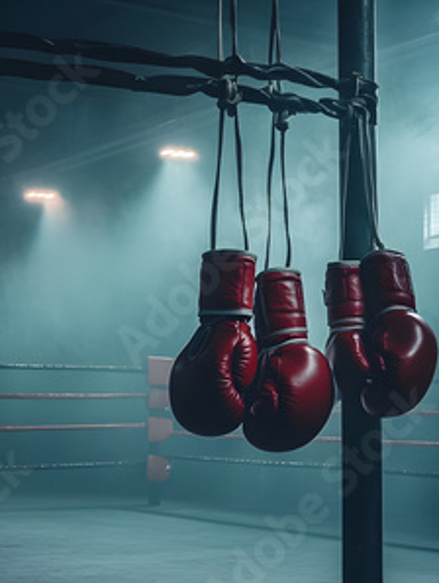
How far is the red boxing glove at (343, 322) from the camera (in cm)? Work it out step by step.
Edges: (339, 260), (349, 399)
Physical size ≈ 29.6 cm
Apparent size = √((349 - 339)² + (399 - 260)²) = 139 px
Focal length ≈ 1030 px
Distance = focal length · physical size / apparent size = 1030 · 29.6 / 139 = 219.3 cm
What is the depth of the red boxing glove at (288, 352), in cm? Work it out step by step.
Edges: (297, 271), (280, 452)
Physical size ≈ 36.2 cm
Apparent size = √((297 - 280)² + (452 - 271)²) = 182 px
Distance = focal length · physical size / apparent size = 1030 · 36.2 / 182 = 204.9 cm
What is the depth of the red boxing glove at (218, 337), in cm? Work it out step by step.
Edges: (245, 252), (196, 436)
Physical size ≈ 37.5 cm
Apparent size = √((245 - 196)² + (436 - 252)²) = 190 px
Distance = focal length · physical size / apparent size = 1030 · 37.5 / 190 = 203.3 cm
